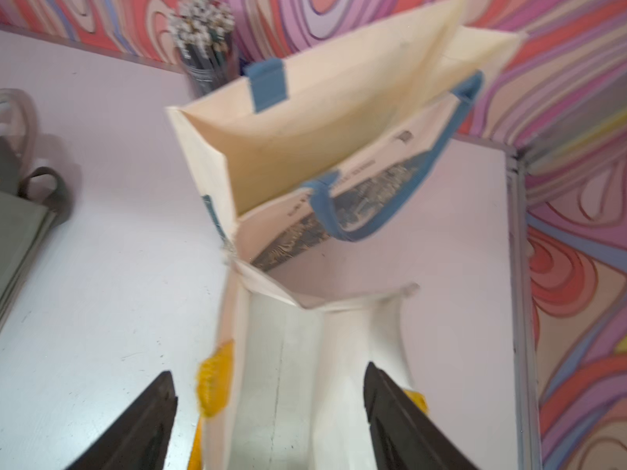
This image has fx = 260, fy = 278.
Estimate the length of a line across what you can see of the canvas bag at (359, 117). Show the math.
True size ≈ 20.0 cm
Opposite edges: (332, 39), (393, 213)
Size in the image = √((393 − 332)² + (213 − 39)²) = 184 px
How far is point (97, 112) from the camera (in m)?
0.510
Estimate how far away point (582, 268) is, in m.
0.401
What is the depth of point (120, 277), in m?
0.415
